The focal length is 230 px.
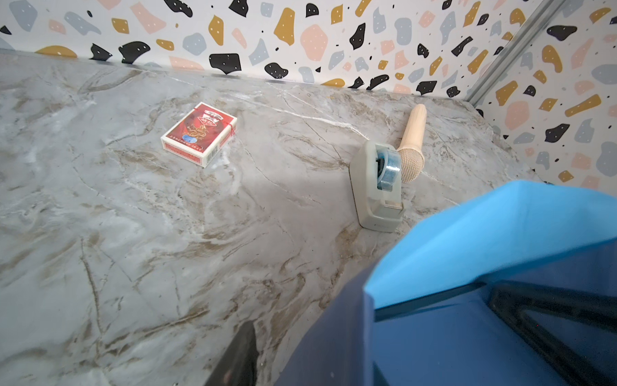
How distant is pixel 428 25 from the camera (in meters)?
0.512

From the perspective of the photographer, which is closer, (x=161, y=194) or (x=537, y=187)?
(x=537, y=187)

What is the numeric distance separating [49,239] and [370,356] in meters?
0.293

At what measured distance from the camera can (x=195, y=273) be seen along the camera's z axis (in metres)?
0.218

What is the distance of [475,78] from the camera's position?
0.656m

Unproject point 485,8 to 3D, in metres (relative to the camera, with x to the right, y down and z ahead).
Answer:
(0.370, -0.360, 0.521)

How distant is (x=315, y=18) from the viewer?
1.444 ft

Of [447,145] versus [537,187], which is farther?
[447,145]

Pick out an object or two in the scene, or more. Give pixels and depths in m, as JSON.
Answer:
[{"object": "red card pack", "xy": [199, 134], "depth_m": 0.298}, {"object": "grey tape dispenser", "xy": [377, 188], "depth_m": 0.311}]

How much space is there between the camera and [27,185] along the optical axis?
0.729 feet

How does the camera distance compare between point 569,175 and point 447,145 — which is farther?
point 569,175

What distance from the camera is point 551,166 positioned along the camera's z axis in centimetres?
55.3

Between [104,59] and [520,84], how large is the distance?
892 millimetres

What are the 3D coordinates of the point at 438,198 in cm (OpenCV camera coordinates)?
(21.0, 1.0, 38.5)

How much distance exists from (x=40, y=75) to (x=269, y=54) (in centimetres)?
34.3

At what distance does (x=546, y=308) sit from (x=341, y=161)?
0.283 meters

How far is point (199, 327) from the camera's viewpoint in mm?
194

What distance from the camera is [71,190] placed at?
0.232 meters
